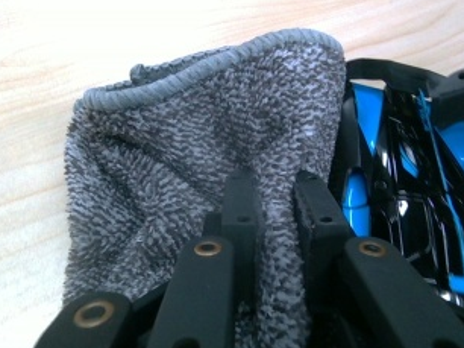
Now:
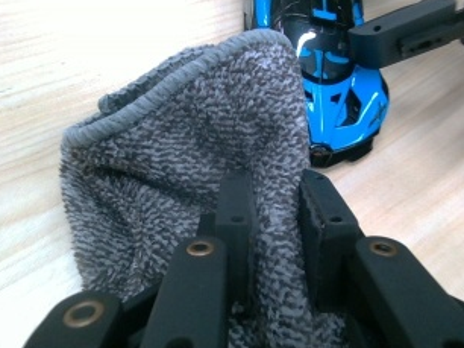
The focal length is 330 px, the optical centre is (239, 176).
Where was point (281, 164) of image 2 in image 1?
moved
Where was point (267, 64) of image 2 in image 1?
moved
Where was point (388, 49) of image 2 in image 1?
moved
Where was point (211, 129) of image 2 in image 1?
moved
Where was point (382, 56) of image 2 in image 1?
moved
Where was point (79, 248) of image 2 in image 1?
moved
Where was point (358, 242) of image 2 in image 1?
on the gripper
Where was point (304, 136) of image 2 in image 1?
moved
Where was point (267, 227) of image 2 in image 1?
moved
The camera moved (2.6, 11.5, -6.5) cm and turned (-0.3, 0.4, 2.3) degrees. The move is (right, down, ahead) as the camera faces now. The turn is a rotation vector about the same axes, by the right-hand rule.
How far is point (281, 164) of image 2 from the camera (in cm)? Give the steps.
Same point in image 1: it moved, so can't triangulate
Estimated depth ≈ 8.7 cm
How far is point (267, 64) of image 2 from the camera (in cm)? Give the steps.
Same point in image 1: it moved, so can't triangulate
Estimated depth ≈ 9.0 cm
